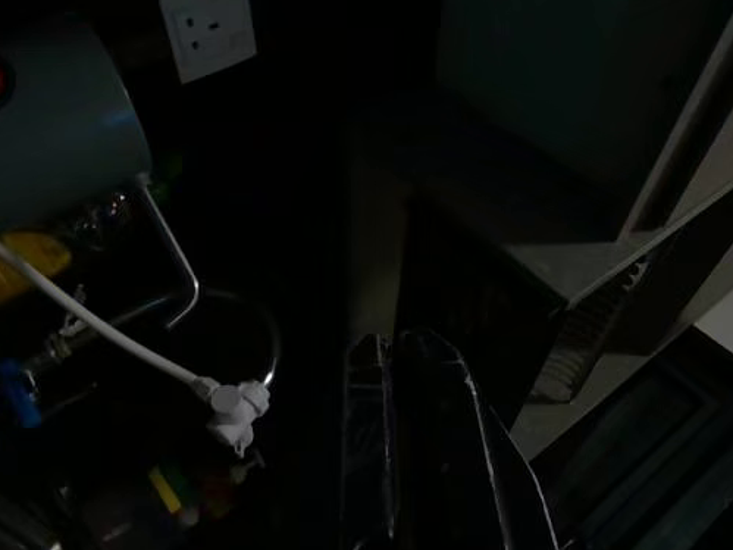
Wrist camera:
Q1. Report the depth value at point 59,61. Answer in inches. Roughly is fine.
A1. 16 in

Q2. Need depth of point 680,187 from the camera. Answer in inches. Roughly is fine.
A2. 23 in

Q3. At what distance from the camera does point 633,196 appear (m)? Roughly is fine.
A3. 0.59 m

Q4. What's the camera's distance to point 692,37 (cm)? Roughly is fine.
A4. 48 cm

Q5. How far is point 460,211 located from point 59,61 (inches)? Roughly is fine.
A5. 16 in

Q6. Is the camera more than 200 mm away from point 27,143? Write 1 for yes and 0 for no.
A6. 1

